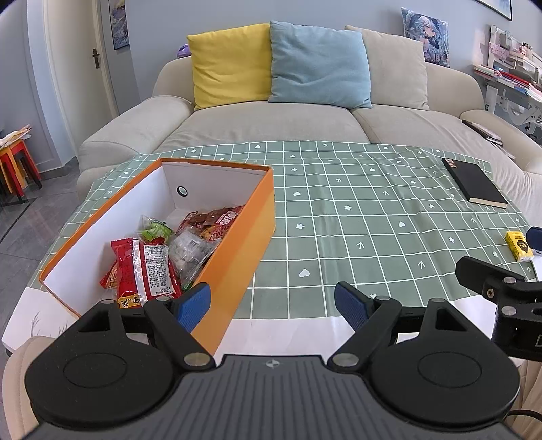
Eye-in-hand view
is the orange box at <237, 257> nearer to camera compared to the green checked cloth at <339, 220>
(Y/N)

Y

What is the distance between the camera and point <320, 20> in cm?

102.4 centimeters

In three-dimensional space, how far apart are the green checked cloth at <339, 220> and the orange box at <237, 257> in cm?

22.5 centimeters

